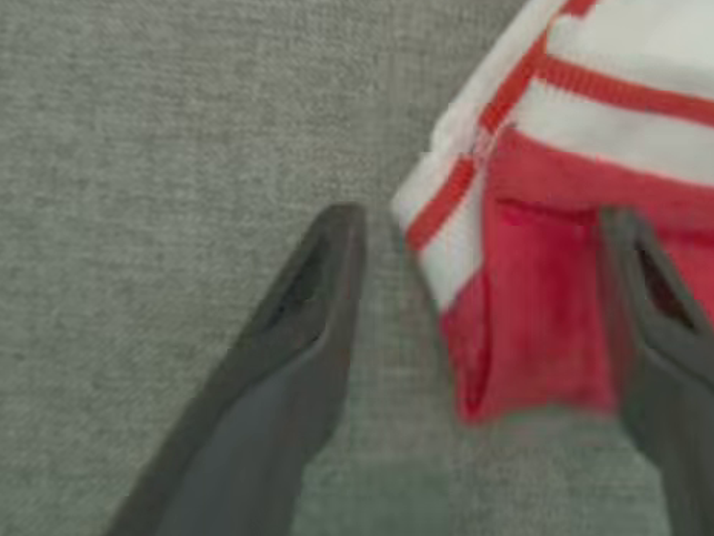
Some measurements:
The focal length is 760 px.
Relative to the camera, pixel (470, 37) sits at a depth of 12 cm.
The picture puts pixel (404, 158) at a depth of 12 cm.
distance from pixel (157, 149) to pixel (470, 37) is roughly 5 cm
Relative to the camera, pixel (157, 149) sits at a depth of 12 cm.
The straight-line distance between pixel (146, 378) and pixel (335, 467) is 3 cm.
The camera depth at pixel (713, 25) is 10 cm.
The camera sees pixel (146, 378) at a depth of 12 cm.
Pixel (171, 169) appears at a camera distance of 12 cm.
